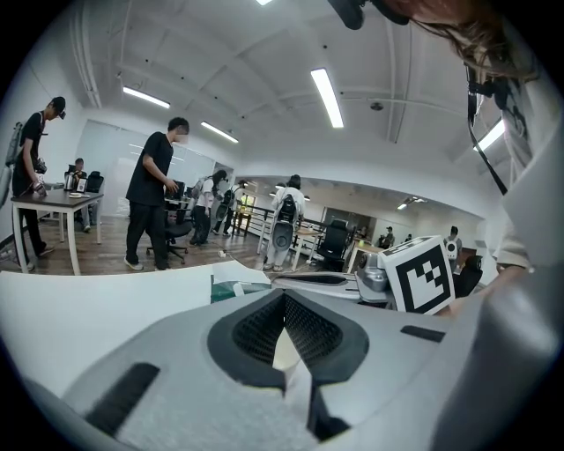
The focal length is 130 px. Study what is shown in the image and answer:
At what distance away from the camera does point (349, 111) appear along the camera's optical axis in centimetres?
238.1

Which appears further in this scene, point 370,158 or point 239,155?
point 239,155

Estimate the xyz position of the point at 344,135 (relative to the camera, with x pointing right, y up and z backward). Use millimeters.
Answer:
(1737, 2558, -3181)

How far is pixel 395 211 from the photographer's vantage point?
14.835ft

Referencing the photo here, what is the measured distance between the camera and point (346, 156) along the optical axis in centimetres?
319.7

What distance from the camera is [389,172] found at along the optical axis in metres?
2.669

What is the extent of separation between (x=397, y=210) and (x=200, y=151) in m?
7.997

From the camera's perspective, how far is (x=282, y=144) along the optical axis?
420.7 cm

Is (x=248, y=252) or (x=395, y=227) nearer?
(x=248, y=252)

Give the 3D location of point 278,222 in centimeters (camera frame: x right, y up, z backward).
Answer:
(-8.3, 3.9, -219.1)

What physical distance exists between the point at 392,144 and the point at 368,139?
648mm

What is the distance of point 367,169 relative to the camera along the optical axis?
2947mm

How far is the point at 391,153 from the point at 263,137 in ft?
14.267

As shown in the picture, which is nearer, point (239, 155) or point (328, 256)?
point (328, 256)

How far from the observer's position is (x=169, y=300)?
0.942 feet

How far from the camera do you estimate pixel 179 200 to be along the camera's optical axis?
120.25 inches

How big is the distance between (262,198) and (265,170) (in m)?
1.401

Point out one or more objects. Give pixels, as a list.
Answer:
- cup wall (286, 350)
